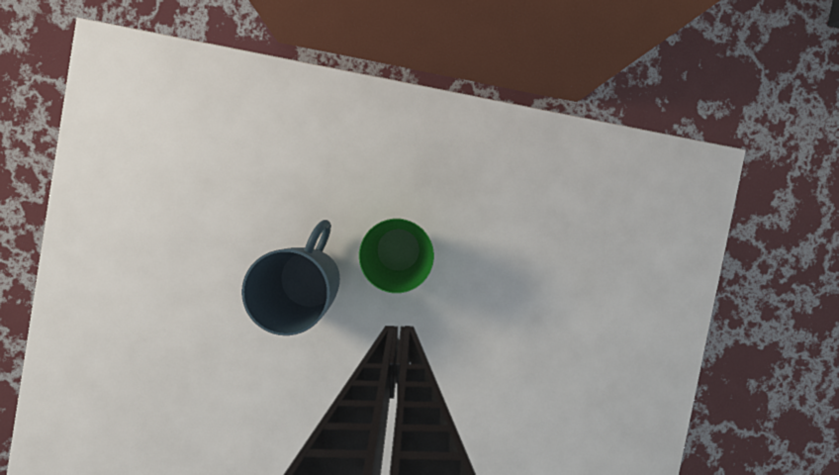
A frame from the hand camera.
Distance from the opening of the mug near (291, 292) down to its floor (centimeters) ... 10.4
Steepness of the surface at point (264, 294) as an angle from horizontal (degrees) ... 87
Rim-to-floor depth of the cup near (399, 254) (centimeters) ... 9.8
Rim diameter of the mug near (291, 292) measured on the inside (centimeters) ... 8.9
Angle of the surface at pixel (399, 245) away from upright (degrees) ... 90
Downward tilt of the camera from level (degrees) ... 87
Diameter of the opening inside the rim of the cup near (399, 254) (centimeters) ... 8.1
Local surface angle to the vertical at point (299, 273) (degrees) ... 90
